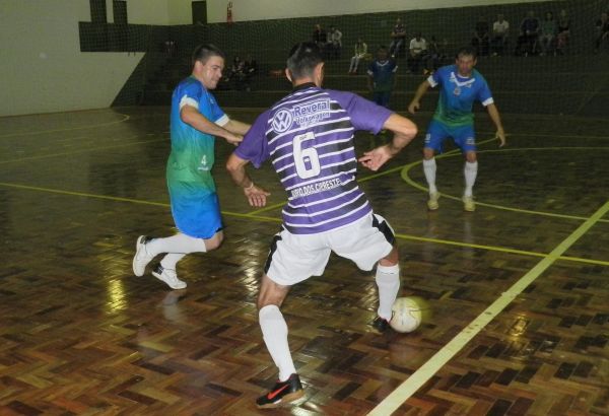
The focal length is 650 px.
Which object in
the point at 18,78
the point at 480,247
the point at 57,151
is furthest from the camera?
the point at 18,78

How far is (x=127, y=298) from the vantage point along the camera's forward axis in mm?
5434

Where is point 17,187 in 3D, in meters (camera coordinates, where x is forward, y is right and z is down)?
(10.65, -4.69, -0.34)

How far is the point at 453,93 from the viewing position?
8.12 m

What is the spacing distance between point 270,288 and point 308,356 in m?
0.73

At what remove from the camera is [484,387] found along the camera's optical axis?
3.77 meters

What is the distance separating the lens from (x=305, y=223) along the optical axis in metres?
3.67

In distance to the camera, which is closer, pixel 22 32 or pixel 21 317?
pixel 21 317

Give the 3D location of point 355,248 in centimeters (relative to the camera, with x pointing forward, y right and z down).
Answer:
(379, 30, 23)

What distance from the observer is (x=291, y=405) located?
3629 millimetres

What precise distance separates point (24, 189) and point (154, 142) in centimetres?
641

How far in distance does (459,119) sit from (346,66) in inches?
823

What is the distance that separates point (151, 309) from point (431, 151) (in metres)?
4.64

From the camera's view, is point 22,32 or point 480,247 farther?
point 22,32

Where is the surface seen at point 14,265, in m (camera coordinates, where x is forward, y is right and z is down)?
(6.36, -2.83, 0.56)

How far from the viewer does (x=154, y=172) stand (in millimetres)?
11859

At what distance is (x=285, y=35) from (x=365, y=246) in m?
28.4

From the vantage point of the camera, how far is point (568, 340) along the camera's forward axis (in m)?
4.39

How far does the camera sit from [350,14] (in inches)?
1153

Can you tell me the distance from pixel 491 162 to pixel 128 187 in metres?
6.72

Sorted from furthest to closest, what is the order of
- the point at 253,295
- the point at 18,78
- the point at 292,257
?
the point at 18,78, the point at 253,295, the point at 292,257

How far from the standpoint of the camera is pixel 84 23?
2891 centimetres

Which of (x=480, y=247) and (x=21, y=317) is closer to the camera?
(x=21, y=317)
